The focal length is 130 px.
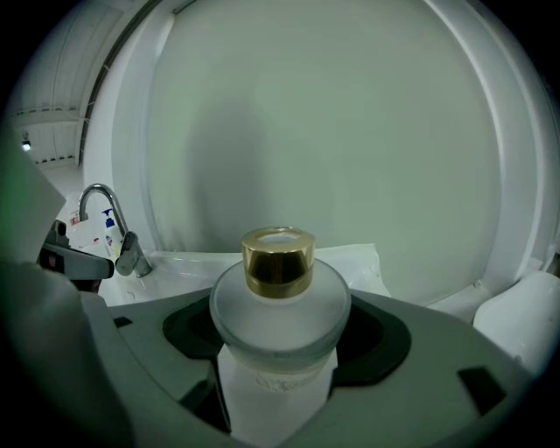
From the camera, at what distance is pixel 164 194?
1.318ft

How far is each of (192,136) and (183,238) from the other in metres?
0.352

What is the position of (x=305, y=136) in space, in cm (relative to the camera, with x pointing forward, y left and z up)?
(25.8, -5.3, 18.7)

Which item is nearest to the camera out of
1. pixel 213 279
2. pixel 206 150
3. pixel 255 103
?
pixel 213 279

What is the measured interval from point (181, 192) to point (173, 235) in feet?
0.624

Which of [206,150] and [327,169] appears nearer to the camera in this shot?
[327,169]

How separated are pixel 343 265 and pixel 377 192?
0.596 feet

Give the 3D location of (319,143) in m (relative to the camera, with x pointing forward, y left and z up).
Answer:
(0.253, -0.082, 0.170)

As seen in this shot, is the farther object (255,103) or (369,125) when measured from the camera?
(255,103)

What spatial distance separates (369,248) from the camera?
6.76 inches

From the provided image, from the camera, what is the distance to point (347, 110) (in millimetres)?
227

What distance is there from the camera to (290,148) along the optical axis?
0.887ft

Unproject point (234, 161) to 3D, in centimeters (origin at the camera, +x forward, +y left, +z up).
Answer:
(30.9, 11.9, 15.5)

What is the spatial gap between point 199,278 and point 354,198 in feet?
1.176

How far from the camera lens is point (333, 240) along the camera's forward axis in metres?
0.280

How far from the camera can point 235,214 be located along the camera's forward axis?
1.114 feet

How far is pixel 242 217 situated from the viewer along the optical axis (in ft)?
1.096

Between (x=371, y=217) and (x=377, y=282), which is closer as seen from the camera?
(x=377, y=282)

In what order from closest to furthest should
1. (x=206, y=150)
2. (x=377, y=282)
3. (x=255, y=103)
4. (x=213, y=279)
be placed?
(x=377, y=282), (x=213, y=279), (x=255, y=103), (x=206, y=150)

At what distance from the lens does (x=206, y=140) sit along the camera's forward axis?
31.3 centimetres

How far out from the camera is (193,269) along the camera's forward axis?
238mm

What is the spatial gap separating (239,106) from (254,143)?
0.123m

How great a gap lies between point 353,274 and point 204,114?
52.9 centimetres
